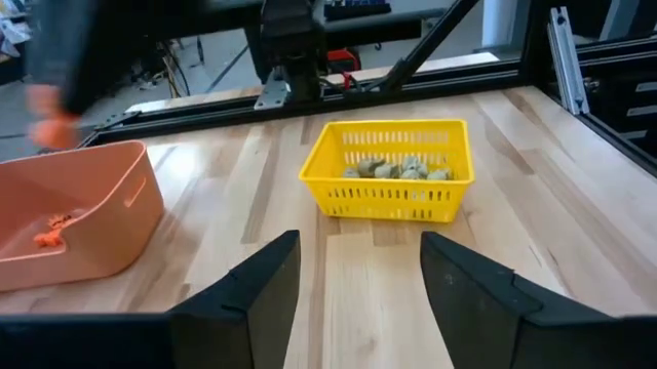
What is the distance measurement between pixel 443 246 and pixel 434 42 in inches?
18.14

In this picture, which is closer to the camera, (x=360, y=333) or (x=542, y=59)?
(x=360, y=333)

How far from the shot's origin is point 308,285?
0.277 m

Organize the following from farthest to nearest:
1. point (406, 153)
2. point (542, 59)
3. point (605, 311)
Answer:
point (542, 59)
point (406, 153)
point (605, 311)

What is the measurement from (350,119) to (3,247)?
0.456 meters

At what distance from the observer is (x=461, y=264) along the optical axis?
80 millimetres

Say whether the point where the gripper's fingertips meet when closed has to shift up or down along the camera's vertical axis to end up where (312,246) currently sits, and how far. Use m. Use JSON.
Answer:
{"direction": "down", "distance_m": 0.036}

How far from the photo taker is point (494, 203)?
320 mm

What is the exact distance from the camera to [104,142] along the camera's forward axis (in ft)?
1.863

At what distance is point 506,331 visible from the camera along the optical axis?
0.205ft

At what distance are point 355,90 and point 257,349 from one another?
0.511 meters

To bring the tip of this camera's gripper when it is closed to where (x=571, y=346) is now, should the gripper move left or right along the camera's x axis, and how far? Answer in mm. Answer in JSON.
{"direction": "right", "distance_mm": 25}

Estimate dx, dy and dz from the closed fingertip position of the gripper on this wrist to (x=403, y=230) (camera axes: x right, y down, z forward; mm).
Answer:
(58, 21, 201)

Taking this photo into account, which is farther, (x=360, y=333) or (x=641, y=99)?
(x=641, y=99)

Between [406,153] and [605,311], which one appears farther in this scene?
[406,153]

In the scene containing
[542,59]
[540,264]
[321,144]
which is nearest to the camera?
[540,264]

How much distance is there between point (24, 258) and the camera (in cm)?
28.1

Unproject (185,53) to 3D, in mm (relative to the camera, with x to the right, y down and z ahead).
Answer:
(-1934, -1774, 4370)

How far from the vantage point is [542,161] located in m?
0.360

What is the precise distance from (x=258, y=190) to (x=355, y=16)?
0.570m

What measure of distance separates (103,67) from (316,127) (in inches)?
14.96

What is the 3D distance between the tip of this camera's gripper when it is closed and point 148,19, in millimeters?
134

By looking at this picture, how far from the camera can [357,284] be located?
27.0 centimetres

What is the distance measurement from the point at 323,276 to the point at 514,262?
15.5cm

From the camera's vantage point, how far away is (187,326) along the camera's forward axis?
38 millimetres

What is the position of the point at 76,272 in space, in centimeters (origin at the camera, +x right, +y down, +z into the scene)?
(-23.3, 7.7, 30.1)

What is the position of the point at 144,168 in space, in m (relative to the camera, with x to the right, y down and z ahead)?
(-0.196, -0.020, 0.345)
